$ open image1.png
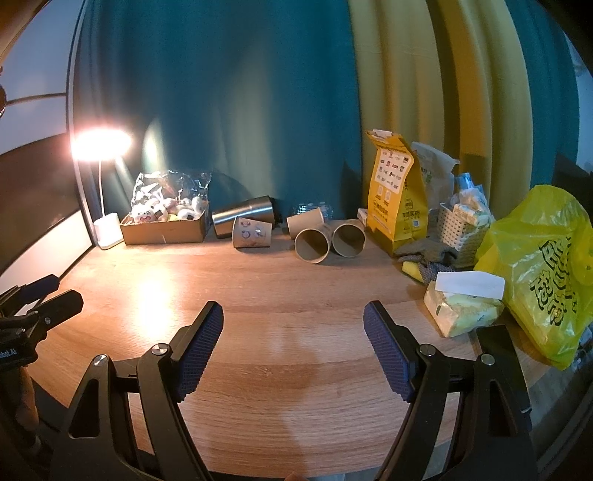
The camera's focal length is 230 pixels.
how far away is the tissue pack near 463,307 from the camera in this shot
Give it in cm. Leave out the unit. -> 25.4
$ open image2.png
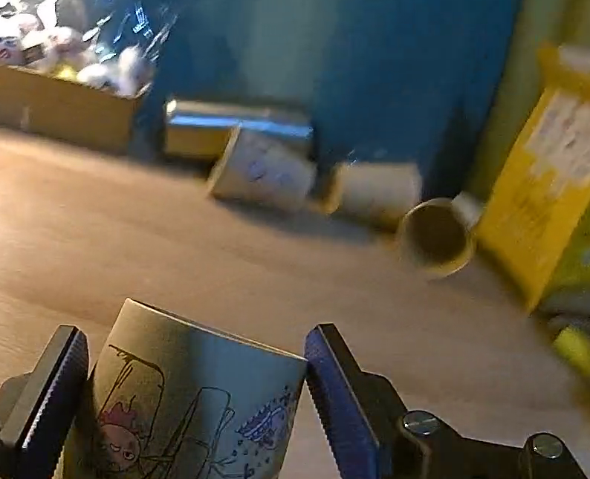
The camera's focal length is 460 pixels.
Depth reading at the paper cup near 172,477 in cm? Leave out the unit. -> 7.8
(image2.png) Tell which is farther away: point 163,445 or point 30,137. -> point 30,137
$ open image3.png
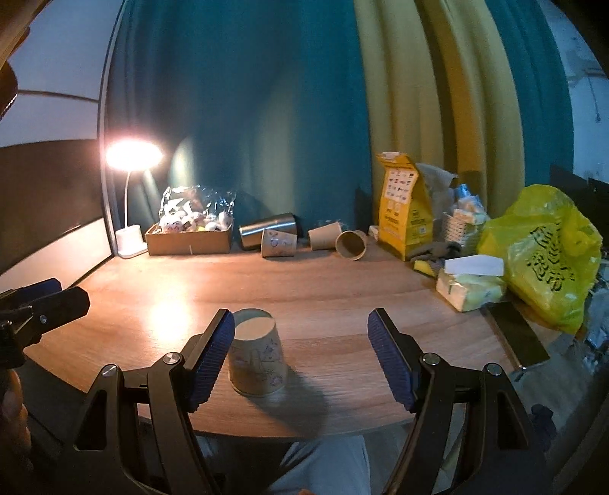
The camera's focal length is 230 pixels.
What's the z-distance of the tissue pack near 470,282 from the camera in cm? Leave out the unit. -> 33.0
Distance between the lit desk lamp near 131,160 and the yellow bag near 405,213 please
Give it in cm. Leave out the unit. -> 75.9
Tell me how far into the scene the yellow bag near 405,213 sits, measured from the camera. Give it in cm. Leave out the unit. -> 50.9
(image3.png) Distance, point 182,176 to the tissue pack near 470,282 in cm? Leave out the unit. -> 76.4
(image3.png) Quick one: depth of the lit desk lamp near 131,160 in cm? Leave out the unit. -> 52.0
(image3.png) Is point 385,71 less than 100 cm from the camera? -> yes
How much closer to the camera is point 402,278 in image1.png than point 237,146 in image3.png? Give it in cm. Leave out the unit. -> 22.7
